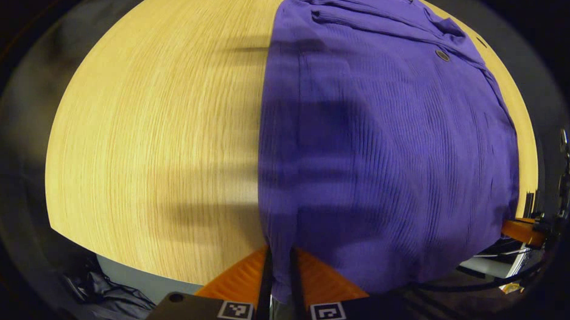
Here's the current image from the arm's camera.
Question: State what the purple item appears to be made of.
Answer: It appears to be made of fabric.

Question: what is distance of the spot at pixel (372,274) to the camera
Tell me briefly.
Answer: Around 5.5 inches.

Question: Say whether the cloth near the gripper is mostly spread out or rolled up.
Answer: Mostly spread out

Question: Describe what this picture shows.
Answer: A gripper with orange fingers is at the edge of a purple garment spread over a light wood-grain table.

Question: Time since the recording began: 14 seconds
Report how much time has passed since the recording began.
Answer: 14 seconds have passed since the recording began.

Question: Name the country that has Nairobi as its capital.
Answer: Nairobi is the capital of Kenya.

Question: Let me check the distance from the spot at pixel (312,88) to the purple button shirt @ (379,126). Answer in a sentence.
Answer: My estimate is 2.9 inches.

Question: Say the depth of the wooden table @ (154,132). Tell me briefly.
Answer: About 6.0 inches.

